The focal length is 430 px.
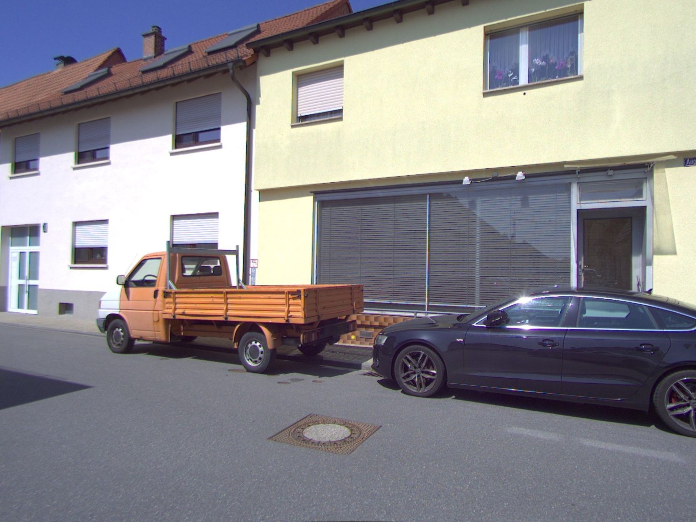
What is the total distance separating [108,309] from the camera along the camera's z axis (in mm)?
8157

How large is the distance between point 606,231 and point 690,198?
163 inches

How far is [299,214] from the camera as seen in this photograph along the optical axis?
32.0 ft

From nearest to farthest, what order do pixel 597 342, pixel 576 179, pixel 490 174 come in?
pixel 597 342 → pixel 576 179 → pixel 490 174

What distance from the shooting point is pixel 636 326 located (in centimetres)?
442

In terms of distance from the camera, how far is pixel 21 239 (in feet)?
52.2

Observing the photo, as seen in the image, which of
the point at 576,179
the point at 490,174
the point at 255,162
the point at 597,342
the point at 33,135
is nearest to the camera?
the point at 597,342

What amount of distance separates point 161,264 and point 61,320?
24.1 ft

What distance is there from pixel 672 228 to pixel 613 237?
13.2ft

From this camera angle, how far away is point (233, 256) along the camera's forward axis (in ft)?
29.5

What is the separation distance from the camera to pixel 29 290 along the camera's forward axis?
50.0ft

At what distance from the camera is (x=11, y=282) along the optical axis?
1543 centimetres

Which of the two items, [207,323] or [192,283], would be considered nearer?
[207,323]

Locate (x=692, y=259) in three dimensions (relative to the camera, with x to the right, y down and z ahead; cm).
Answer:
(527, -3, 647)

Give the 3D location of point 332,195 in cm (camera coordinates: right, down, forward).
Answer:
(-34, -139, 940)

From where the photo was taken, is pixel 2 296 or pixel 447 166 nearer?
pixel 447 166

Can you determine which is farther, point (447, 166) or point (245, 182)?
point (245, 182)

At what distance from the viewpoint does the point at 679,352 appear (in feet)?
13.8

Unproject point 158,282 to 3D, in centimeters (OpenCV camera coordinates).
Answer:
(-336, 37, 761)

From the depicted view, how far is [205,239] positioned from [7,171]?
9.62m

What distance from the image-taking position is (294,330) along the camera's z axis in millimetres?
6643

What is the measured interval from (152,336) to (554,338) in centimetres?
651

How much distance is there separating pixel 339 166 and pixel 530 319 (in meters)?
4.91
